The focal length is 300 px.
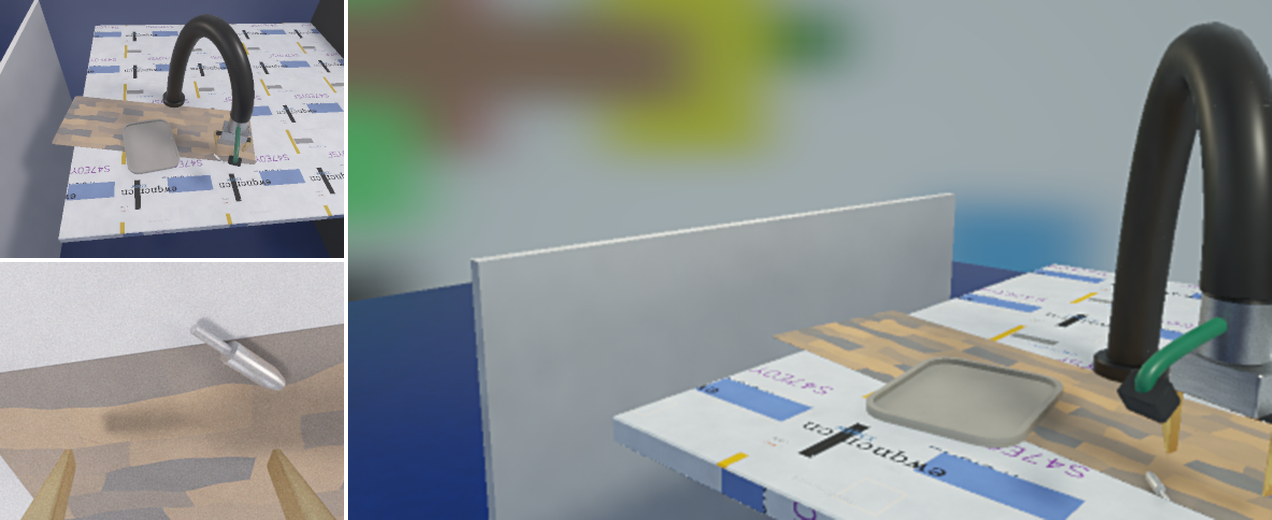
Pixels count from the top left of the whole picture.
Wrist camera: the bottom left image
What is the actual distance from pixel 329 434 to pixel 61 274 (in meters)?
0.144

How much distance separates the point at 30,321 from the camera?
0.357 ft

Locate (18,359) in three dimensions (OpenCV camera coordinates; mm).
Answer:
(-63, -13, 119)

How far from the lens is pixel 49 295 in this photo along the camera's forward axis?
0.338 ft

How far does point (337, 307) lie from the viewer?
0.115 m

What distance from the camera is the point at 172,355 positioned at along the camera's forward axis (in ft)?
0.400

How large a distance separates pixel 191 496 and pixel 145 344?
0.114 meters

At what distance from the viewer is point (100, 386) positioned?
0.130 meters

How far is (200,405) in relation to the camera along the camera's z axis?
14.1 centimetres

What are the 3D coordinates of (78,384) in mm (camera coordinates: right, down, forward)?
(-40, -3, 128)

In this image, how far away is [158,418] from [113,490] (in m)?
0.067

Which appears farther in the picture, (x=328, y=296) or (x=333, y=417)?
(x=333, y=417)

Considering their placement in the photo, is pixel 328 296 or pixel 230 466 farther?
pixel 230 466

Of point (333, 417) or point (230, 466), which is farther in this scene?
point (230, 466)

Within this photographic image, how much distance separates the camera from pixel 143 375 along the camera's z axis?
12.7 cm

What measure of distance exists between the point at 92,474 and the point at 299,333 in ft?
0.417

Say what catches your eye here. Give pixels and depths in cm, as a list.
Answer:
- plug (243, 359): 11.5 cm

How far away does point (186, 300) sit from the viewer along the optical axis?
10.8cm
